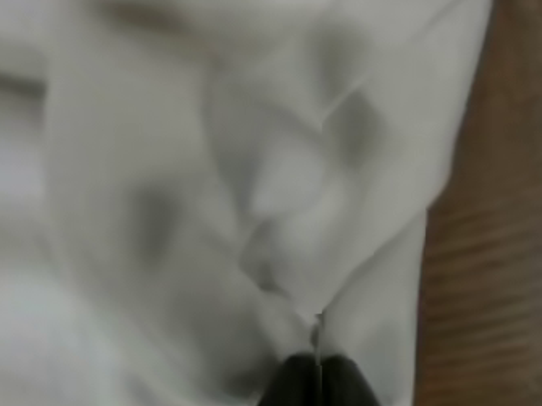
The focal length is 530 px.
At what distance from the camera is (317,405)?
85 mm

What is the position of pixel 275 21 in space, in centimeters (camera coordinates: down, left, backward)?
(-2.9, -0.1, -8.5)

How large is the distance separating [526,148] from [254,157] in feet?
0.160

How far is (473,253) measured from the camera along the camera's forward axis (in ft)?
0.315

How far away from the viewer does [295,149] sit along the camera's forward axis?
90mm

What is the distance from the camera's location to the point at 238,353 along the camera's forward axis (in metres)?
0.099

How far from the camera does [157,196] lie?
3.62 inches

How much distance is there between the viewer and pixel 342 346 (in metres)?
0.099

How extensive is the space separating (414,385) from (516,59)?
0.213 ft

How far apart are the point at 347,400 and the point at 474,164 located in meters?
0.047

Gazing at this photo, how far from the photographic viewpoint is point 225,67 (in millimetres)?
87

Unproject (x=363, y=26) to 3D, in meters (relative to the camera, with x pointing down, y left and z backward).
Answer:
(-0.029, -0.015, -0.085)

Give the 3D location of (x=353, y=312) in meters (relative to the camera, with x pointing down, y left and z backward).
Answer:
(0.020, -0.016, -0.097)

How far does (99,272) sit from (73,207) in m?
0.012

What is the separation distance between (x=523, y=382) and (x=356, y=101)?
0.067m

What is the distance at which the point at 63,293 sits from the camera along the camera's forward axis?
97 millimetres

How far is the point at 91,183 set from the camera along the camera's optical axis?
91mm

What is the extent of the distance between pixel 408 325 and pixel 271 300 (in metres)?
0.027
